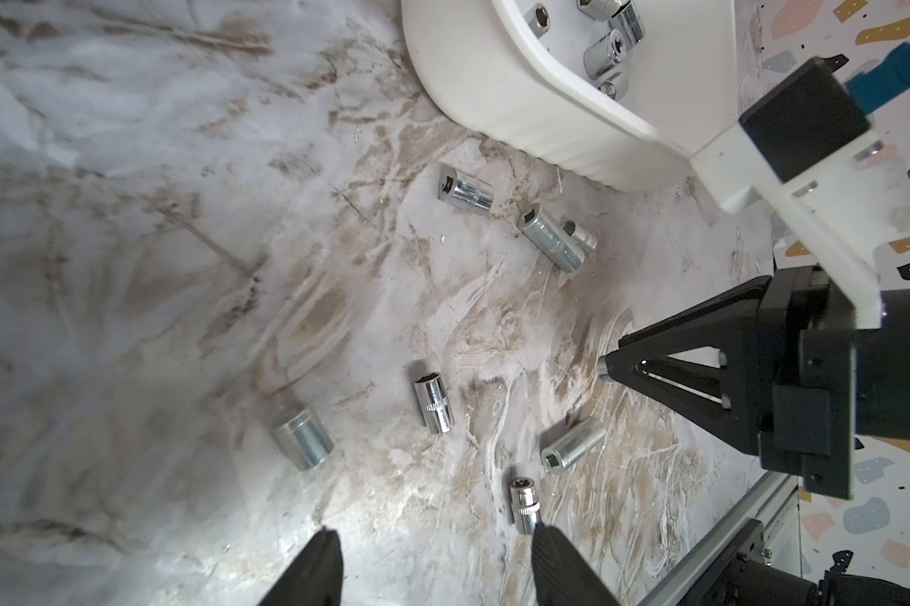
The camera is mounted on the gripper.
Q1. Would a 20 cm advance of the TCP along its approach vector fall short of the small socket at (464, 191)?
A1. no

Q2. Would a 4 cm advance of the TCP along its approach vector fall short of the chrome socket at (562, 454)?
A2. yes

Q3. Would a 10 cm advance of the TCP along its approach vector fall short of the short socket at (522, 485)?
A3. no

Q4. Relative to my gripper, is the chrome socket at (562, 454) on the left or the right?
A4. right

Q5. To point the jaws dead-on at the small socket at (464, 191), how much should they move horizontally and vertically in the tool frame (centimetres)?
A5. 1.2 cm to the right and 6.7 cm up

Q6. In image terms, is the short socket at (522, 485) left of the end effector?
A6. no

